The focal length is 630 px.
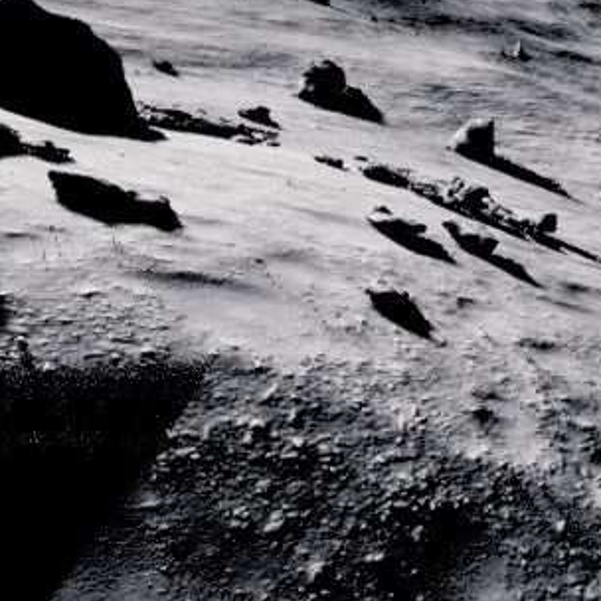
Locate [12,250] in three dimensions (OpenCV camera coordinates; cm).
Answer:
(-224, -40, 525)

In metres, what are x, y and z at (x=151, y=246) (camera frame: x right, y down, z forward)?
(-1.40, -0.52, 6.23)

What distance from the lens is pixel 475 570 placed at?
146 inches

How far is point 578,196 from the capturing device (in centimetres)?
3059

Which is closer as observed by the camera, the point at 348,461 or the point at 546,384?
the point at 348,461

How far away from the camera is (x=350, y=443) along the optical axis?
425cm

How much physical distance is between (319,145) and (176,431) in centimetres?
2236

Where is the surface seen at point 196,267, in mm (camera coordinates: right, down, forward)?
(-940, -304, 6021)

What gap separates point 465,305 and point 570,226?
16.2 metres

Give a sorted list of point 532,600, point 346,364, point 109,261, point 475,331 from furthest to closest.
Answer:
point 475,331, point 109,261, point 346,364, point 532,600

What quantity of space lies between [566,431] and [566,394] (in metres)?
0.82

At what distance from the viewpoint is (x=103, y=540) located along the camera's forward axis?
11.1 feet

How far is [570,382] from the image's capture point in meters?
6.22

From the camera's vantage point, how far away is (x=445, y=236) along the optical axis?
1120cm

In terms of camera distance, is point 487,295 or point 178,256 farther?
point 487,295

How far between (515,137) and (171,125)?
30.3 m

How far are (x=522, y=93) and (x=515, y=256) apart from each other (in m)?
49.4

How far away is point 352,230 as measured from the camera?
9.28 metres

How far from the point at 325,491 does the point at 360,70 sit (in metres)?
51.7

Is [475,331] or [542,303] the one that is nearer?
[475,331]

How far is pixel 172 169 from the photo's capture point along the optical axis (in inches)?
394

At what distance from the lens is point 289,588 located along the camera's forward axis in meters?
3.39

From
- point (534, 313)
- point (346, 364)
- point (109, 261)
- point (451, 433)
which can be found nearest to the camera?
point (451, 433)
